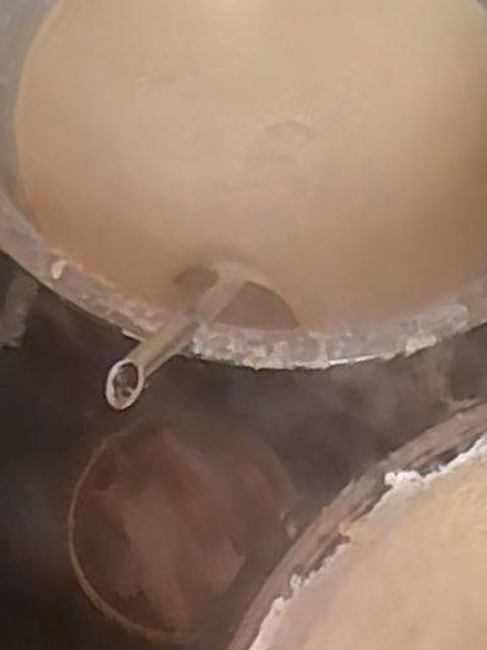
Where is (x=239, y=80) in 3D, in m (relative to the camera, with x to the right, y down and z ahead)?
(-0.004, -0.222, 0.849)

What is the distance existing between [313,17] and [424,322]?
0.37 m

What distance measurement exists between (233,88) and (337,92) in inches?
3.77

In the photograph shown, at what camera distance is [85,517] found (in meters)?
1.03

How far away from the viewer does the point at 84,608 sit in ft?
3.84

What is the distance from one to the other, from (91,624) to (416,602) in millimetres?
748

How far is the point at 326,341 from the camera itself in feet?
2.04

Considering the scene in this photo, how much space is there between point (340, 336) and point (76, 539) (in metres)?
0.53

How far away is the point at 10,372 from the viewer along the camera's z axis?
128.2 centimetres

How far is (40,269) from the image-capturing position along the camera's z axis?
63.3cm

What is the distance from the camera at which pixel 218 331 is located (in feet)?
2.02

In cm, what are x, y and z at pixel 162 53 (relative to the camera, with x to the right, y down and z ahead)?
(-7.5, -24.7, 85.0)

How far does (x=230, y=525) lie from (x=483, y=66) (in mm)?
552

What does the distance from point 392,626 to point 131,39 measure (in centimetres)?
58.5

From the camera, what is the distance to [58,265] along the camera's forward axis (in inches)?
24.92

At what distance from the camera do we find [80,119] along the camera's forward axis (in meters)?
0.82

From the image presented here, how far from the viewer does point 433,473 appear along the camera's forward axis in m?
0.55

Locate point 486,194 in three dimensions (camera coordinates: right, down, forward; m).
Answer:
(0.231, -0.122, 0.871)
